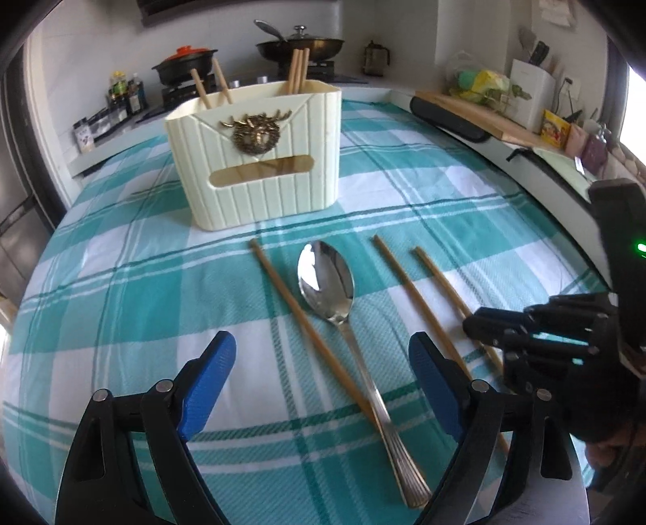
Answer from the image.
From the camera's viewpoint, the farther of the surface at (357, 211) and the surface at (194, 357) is the surface at (357, 211).
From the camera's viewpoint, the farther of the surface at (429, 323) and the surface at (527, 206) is the surface at (527, 206).
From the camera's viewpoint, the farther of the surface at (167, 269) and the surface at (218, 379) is the surface at (167, 269).
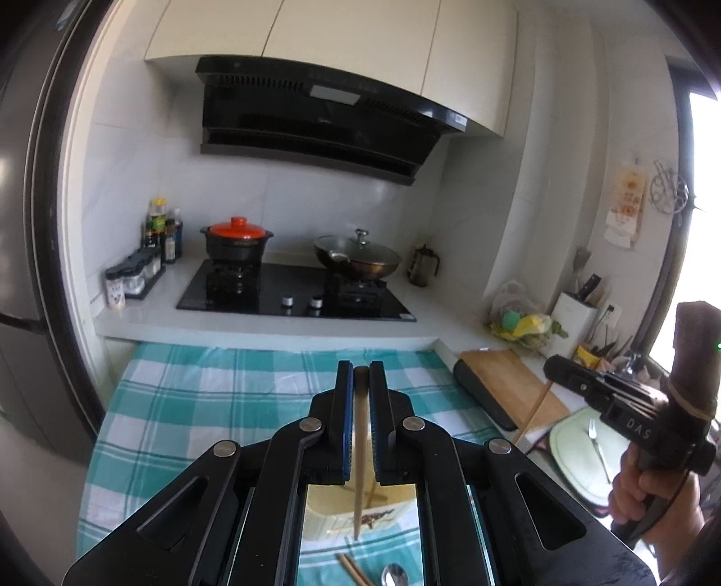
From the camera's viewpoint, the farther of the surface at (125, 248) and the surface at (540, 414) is the surface at (125, 248).
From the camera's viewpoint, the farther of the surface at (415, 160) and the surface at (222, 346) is the surface at (415, 160).
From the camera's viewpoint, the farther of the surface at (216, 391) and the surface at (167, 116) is the surface at (167, 116).
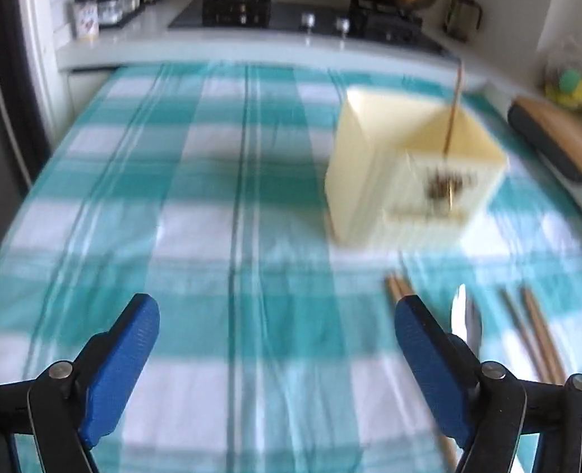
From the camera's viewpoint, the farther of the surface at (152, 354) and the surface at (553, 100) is the surface at (553, 100).
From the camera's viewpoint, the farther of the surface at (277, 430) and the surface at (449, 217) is the surface at (449, 217).
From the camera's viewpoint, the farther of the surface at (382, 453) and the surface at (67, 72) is the surface at (67, 72).
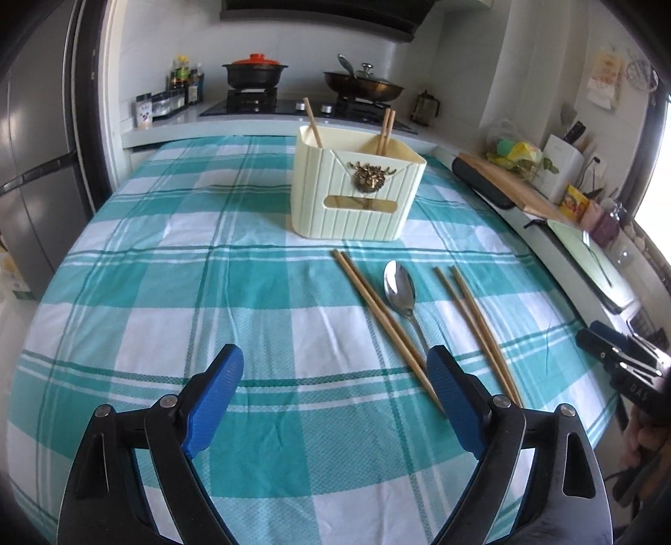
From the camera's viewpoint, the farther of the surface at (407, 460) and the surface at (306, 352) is the surface at (306, 352).
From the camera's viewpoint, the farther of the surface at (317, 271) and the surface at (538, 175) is the surface at (538, 175).
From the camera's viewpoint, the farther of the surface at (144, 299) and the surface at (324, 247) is the surface at (324, 247).
